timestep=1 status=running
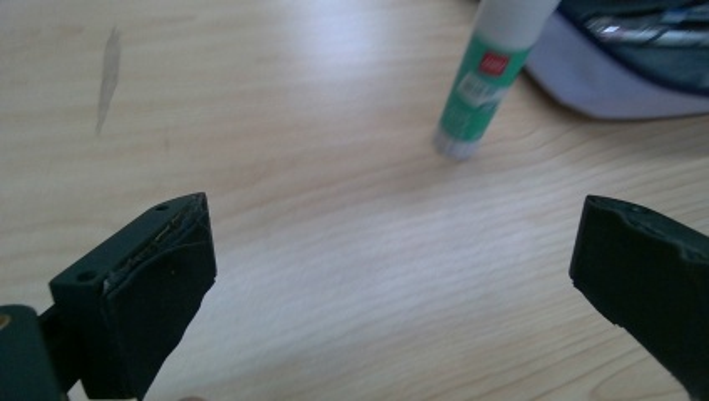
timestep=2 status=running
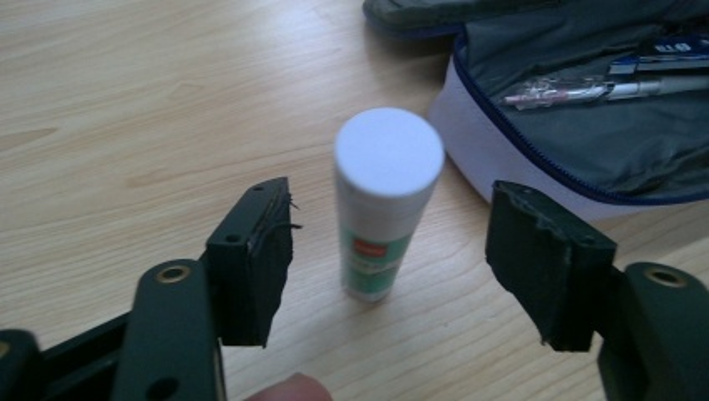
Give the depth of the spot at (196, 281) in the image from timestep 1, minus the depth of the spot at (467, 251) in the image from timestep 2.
-9.7 cm.
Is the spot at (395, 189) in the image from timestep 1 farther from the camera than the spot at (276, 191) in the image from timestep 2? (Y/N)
Y.
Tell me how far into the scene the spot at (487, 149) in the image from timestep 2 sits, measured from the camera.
Approx. 16.2 cm.
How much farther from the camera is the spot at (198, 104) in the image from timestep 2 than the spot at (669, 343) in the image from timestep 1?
15.2 cm.
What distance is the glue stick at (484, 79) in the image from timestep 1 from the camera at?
Approx. 15.3 cm.
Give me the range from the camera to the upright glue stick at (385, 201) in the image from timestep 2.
Approx. 8.5 cm.
